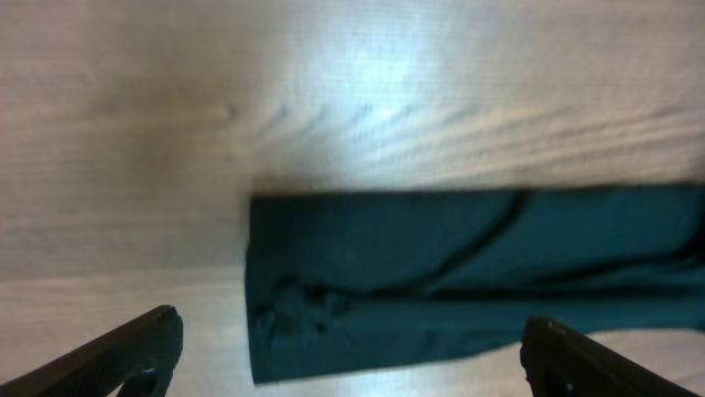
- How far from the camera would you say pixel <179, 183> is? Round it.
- The camera is 0.25 meters from pixel <179, 183>.
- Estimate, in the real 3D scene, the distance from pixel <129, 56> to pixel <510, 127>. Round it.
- About 0.28 meters, straight-line.
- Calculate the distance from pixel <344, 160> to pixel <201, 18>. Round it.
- Roughly 0.13 meters.
